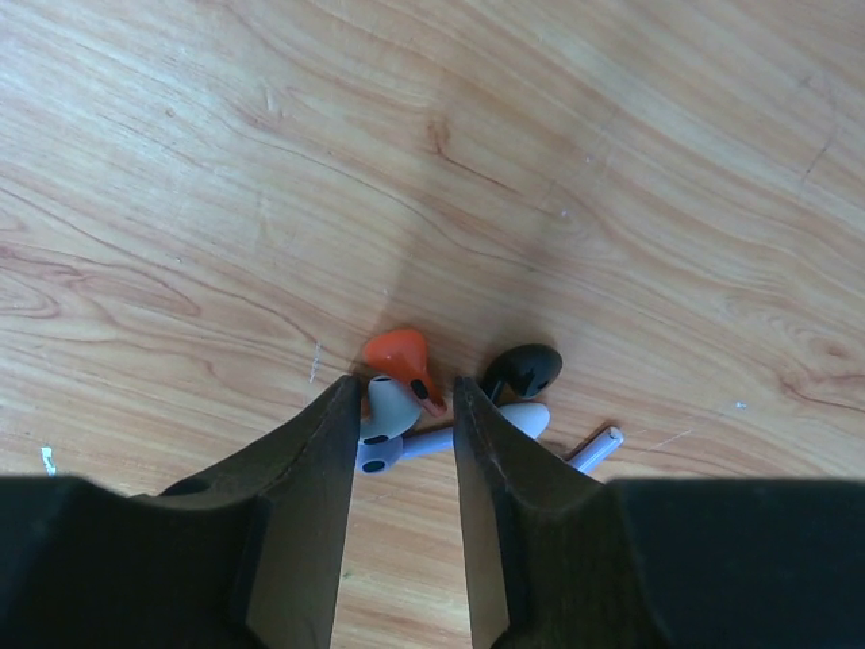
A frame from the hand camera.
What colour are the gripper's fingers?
The gripper's fingers are black.

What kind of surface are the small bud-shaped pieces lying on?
They are lying on a surface with a wood-grain pattern.

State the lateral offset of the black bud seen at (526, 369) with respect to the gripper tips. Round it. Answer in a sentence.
Taken left-right from the claw, the black bud seen at (526, 369) is located 3 cm right.

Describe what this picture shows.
A dark two-fingered gripper reaches down to a cluster of small bud-shaped pieces in orange, black, and pale white or lilac on a light wood-grain surface.

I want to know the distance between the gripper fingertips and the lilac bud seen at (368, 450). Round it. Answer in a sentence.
The gap from the gripper tips to the lilac bud seen at (368, 450) is around 2 cm.

